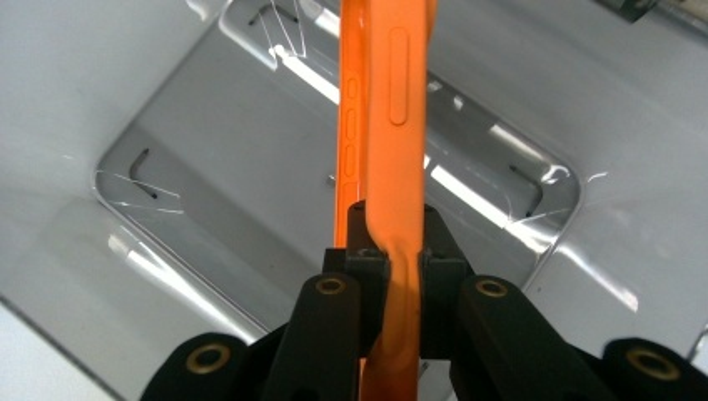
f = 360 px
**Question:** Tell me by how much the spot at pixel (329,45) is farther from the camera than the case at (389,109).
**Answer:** 12.9 centimeters

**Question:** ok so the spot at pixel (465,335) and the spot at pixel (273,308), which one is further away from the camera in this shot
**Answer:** the spot at pixel (273,308)

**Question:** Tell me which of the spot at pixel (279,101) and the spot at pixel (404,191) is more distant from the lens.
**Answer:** the spot at pixel (279,101)

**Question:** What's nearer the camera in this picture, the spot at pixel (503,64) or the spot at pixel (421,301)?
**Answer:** the spot at pixel (421,301)

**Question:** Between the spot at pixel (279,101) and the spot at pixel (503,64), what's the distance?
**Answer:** 12.6 centimeters

